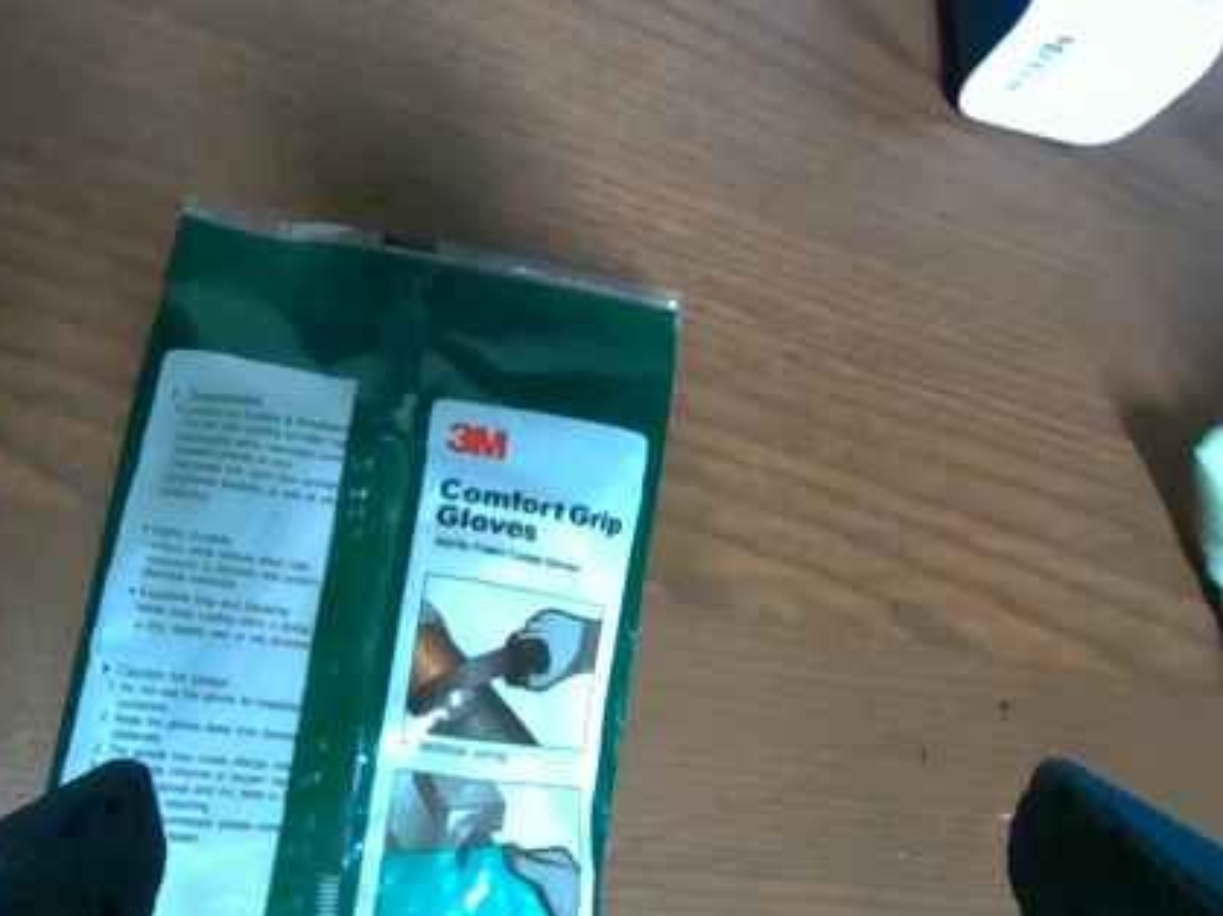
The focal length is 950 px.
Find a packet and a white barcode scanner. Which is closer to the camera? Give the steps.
Packet: at (360, 640), depth: about 23.1 cm
White barcode scanner: at (1087, 27), depth: about 33.0 cm
Depths: 23.1 < 33.0
Closer to the camera: packet
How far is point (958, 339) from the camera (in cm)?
34.7
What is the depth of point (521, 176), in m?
0.297
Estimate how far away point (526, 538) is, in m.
0.245
